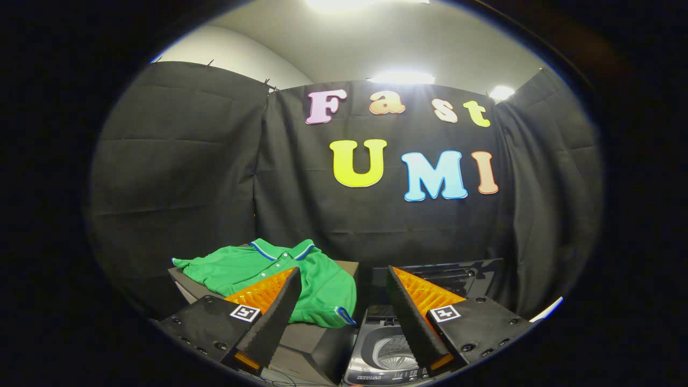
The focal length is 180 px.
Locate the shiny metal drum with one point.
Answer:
(395, 355)

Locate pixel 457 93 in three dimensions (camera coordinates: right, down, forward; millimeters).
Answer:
(798, -911, 869)

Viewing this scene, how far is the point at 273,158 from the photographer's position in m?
0.98

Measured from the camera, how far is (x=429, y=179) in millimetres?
881

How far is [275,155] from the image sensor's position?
0.98 meters

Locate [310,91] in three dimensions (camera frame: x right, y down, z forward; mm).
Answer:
(-280, -921, 1036)

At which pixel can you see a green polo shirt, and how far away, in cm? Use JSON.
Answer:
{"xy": [322, 284], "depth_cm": 28.3}

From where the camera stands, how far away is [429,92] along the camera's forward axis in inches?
35.88

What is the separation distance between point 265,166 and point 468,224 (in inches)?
49.73

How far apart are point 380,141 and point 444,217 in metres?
0.61

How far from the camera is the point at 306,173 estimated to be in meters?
0.98

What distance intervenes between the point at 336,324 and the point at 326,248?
0.81 metres

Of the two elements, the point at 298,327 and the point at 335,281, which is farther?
the point at 335,281

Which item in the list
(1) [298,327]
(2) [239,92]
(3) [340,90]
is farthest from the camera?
(3) [340,90]

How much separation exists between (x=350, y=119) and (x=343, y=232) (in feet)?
2.61

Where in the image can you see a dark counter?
(301, 336)

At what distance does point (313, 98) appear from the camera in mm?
1028

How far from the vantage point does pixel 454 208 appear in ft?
2.76

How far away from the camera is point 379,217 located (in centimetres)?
92.7

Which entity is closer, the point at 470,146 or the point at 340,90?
the point at 470,146
